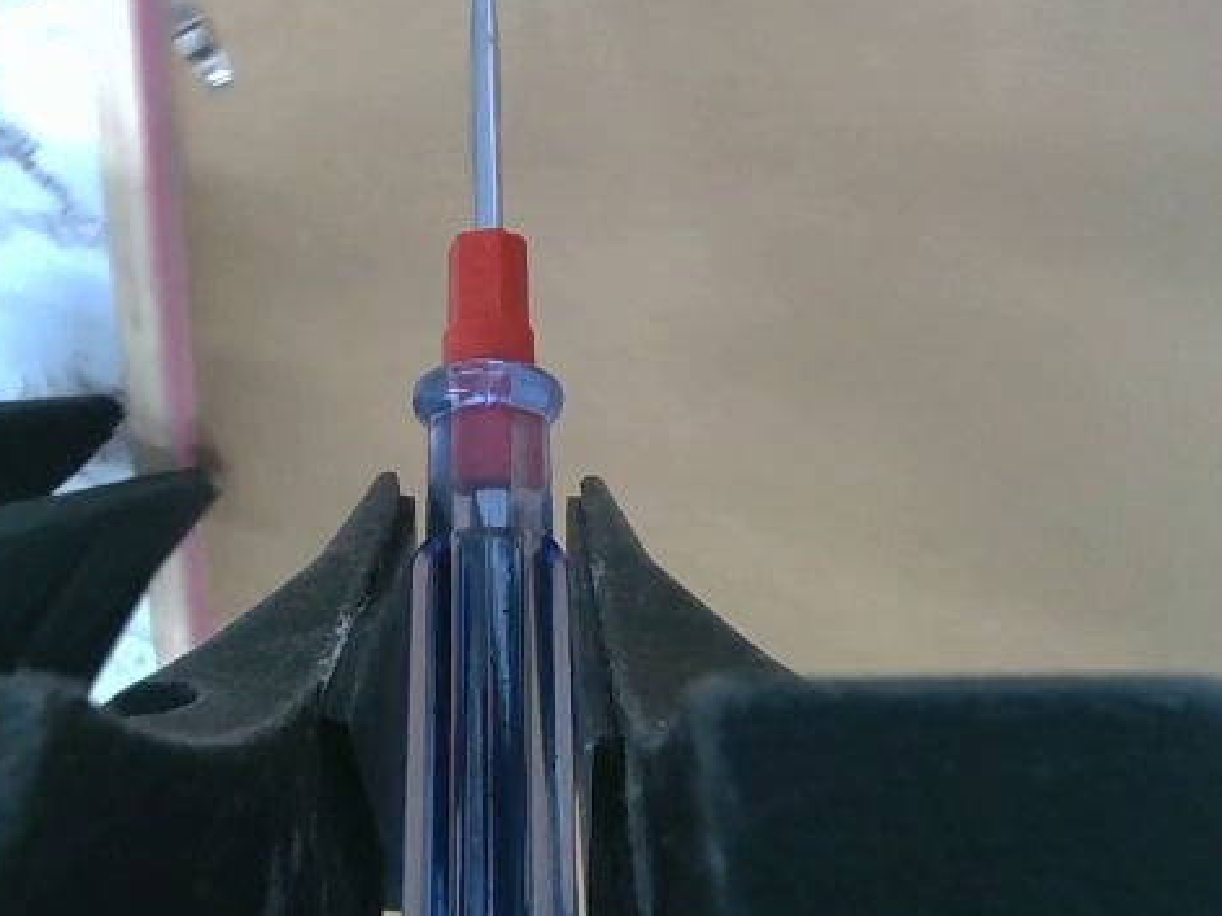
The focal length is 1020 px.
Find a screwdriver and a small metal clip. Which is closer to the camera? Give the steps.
Screwdriver: at (489, 886), depth ≈ 10.6 cm
Small metal clip: at (195, 42), depth ≈ 24.9 cm
Depths: 10.6 < 24.9
Answer: screwdriver
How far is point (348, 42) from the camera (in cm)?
23.6
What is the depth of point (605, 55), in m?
0.217
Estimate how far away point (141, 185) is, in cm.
25.9
